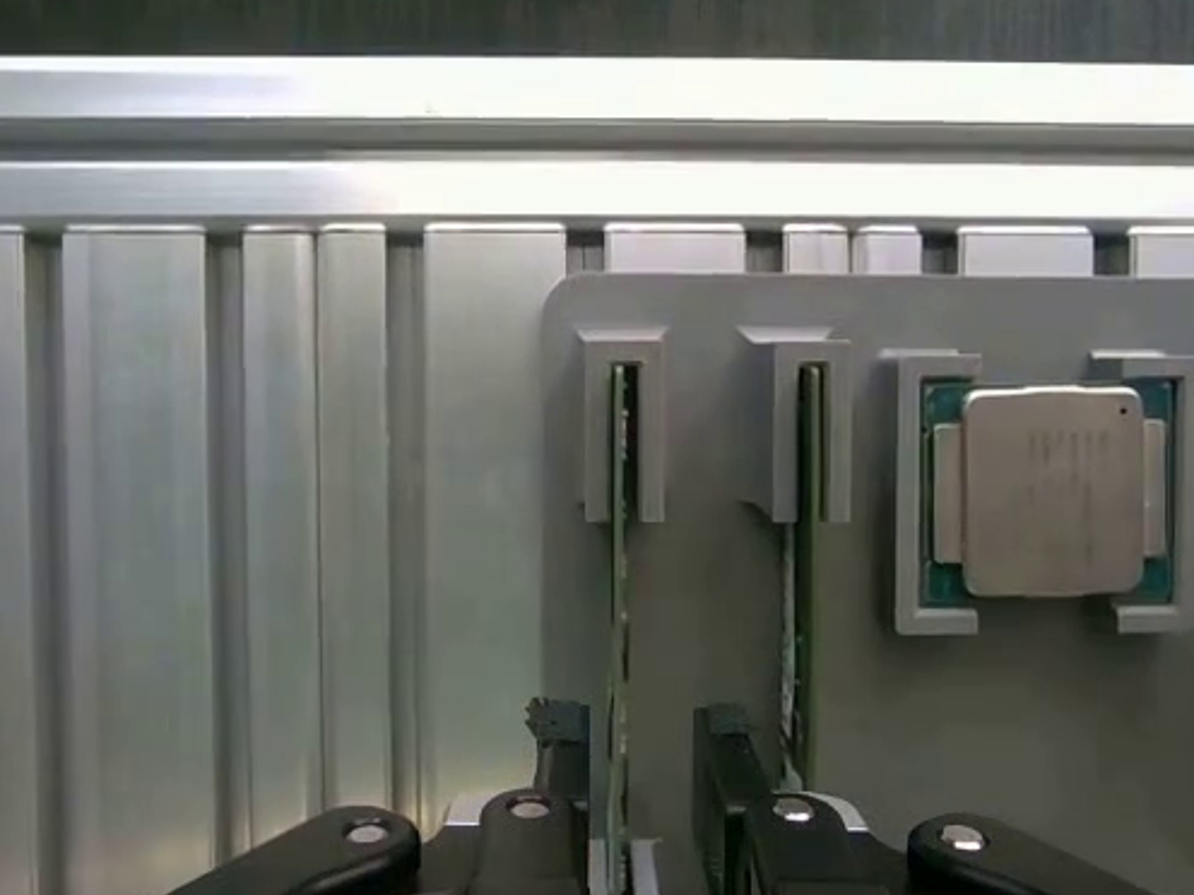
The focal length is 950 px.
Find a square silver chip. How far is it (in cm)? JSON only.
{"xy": [1055, 451], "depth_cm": 19.3}
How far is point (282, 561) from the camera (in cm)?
21.0
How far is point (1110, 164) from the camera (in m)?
0.22
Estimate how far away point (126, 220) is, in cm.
20.7
